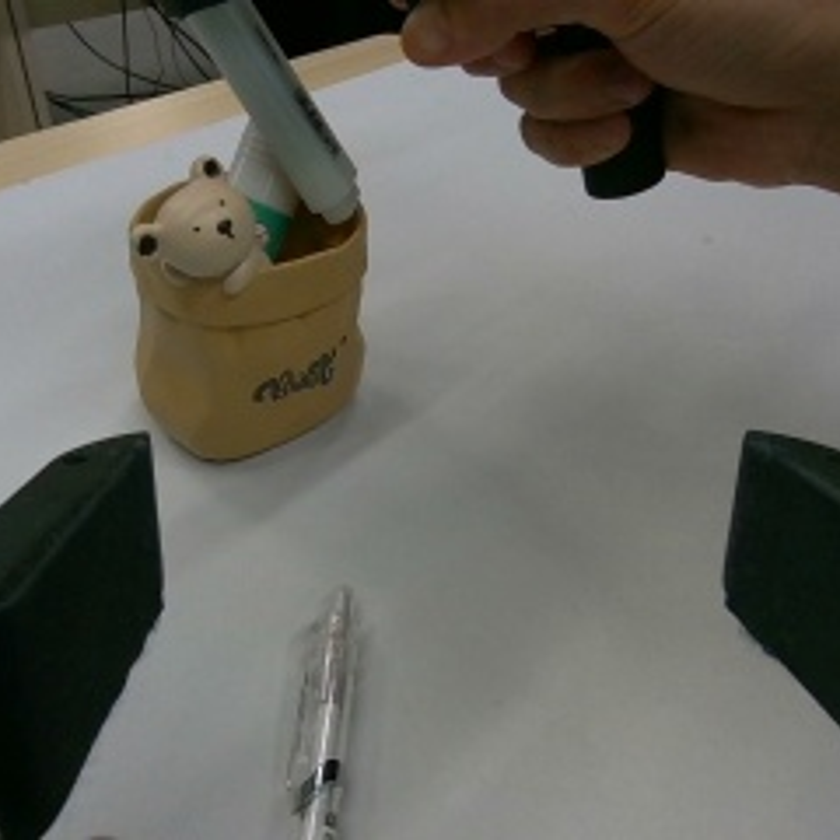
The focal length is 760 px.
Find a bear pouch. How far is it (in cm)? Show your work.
Position in the image: (250, 344)
Edges: (137, 340), (357, 332)
Span in the image = √((357 - 137)² + (340 - 332)²) = 220 px
Real span ≈ 7.6 cm
Depth = focal length × real span / span in the image = 760 × 7.6 / 220 = 26.3 cm
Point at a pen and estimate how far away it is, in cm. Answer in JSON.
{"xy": [323, 719], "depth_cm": 20.4}
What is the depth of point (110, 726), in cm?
20.3
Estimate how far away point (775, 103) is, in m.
0.193
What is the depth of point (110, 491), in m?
0.083
